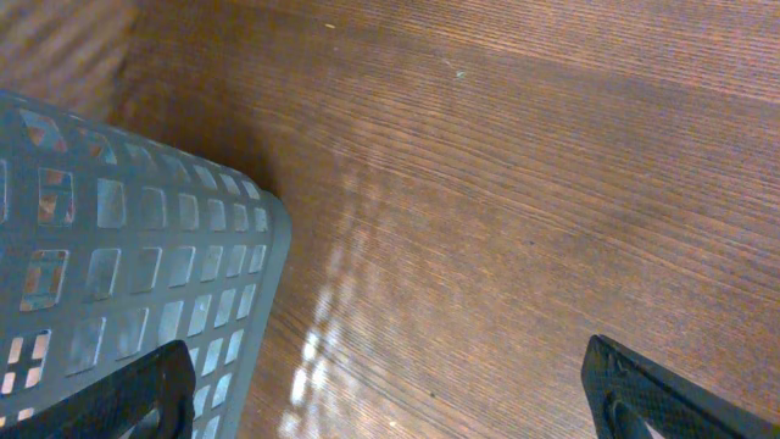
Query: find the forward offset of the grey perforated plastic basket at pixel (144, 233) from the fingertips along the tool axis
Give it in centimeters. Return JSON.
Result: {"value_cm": 10.3}
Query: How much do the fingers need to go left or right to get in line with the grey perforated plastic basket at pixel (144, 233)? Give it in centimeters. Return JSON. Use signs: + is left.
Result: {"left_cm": 12.3}
